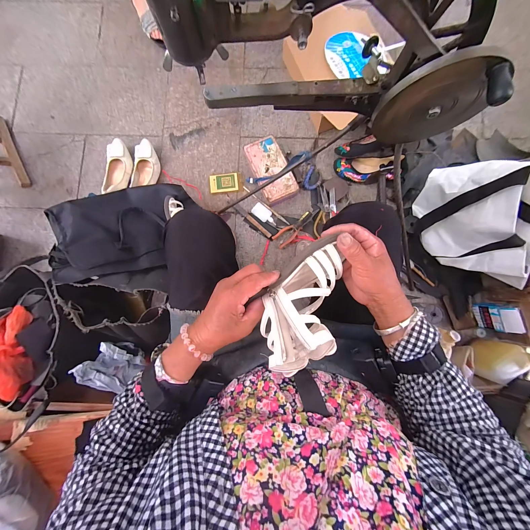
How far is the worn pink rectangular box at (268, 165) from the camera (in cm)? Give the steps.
Edge pixels: (257, 140), (284, 199)
Real size: about 23.0 cm
Size in the image = sqrt((284 - 257)^2 + (199 - 140)^2) = 65 px
Focal length: about 220 px
Depth = focal length * real size / size in the image = 220 * 23.0 / 65 = 77.8 cm
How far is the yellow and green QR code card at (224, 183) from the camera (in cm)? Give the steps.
Edge pixels: (209, 184), (238, 182)
Real size: about 10.5 cm
Size in the image = sqrt((238 - 209)^2 + (184 - 182)^2) = 29 px
Depth = focal length * real size / size in the image = 220 * 10.5 / 29 = 79.7 cm
